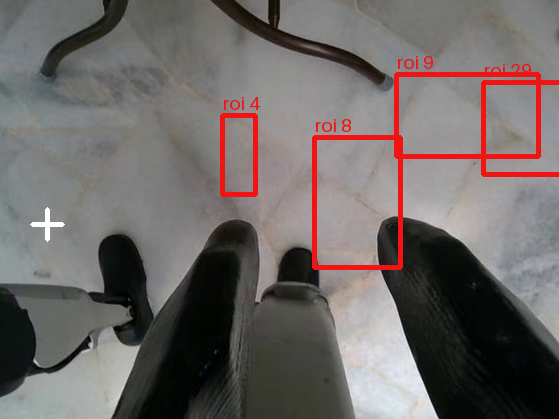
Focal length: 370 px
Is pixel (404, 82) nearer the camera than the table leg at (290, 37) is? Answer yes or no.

no

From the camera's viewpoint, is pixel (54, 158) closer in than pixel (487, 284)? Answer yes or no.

no

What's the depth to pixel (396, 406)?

~24.6 inches

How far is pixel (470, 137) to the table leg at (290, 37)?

~14.4 inches

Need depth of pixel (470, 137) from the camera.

~25.7 inches

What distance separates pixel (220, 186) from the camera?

~26.2 inches

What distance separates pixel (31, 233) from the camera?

~26.7 inches

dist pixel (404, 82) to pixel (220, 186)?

~15.2 inches

